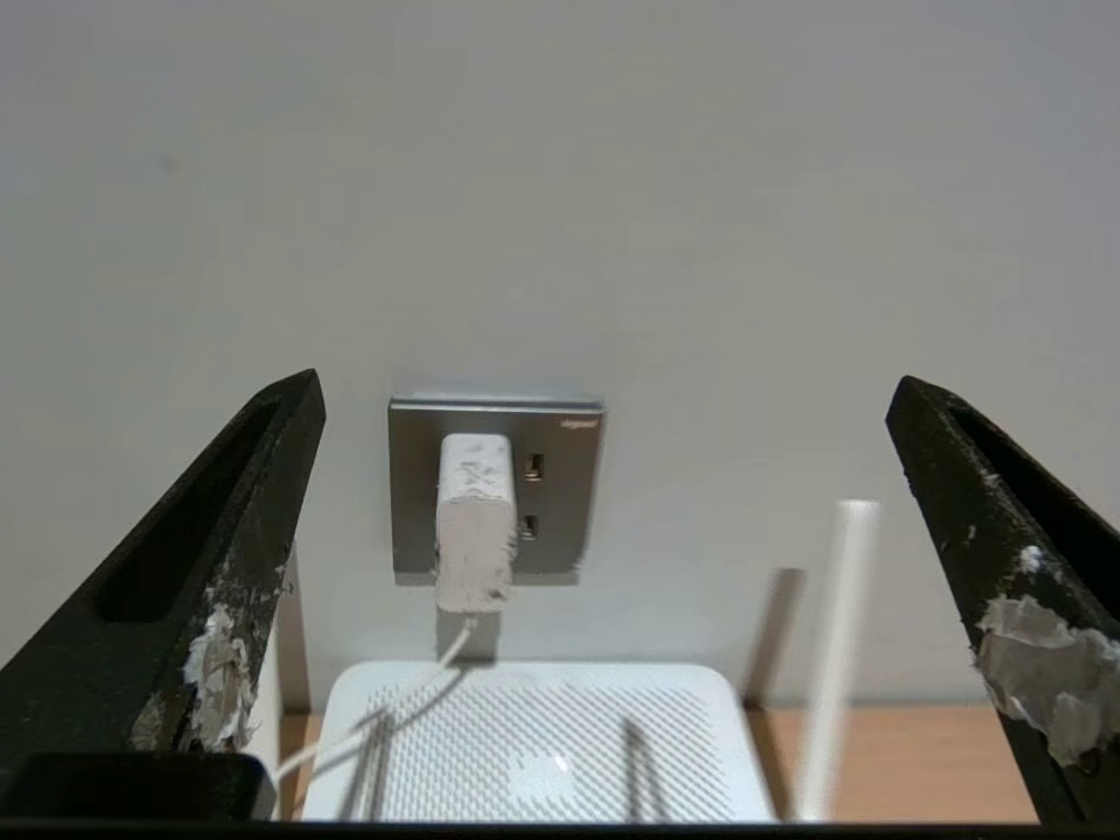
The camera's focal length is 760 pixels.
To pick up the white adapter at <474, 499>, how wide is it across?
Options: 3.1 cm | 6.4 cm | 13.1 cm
3.1 cm
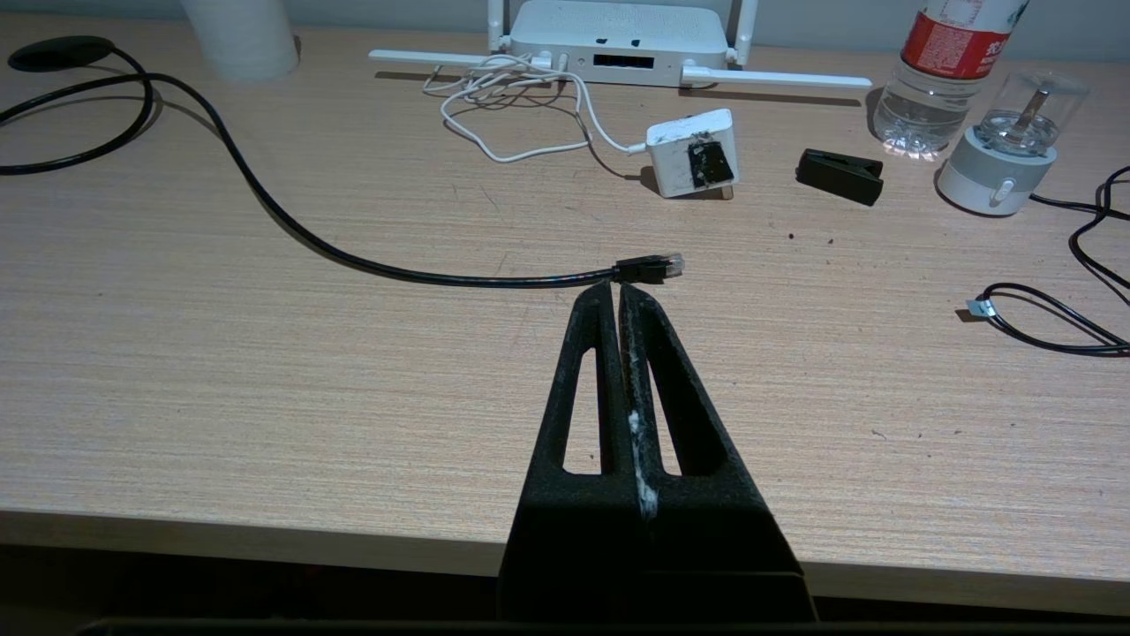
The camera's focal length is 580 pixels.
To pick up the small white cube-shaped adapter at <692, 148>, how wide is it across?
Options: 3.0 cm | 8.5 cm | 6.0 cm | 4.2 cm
6.0 cm
